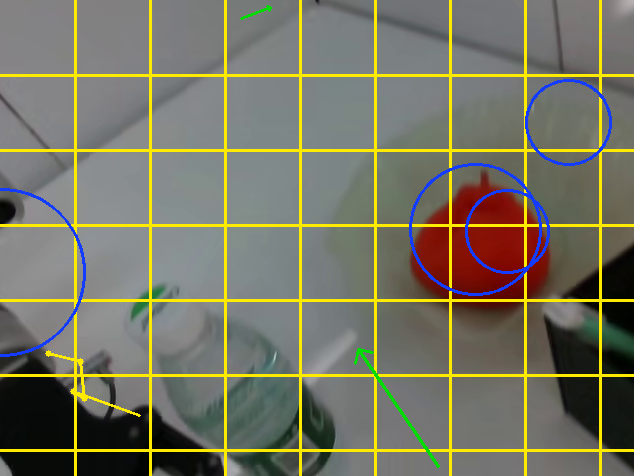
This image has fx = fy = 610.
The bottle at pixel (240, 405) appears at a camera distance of 11 inches.
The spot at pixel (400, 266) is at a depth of 17 inches.
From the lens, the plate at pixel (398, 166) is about 19 inches away.
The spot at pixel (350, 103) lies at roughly 25 inches from the camera.
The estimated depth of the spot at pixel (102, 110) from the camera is 31 inches.
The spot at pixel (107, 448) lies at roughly 11 inches from the camera.
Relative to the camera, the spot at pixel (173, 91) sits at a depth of 32 inches.
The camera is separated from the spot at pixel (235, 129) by 27 inches.
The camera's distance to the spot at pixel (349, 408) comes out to 16 inches.
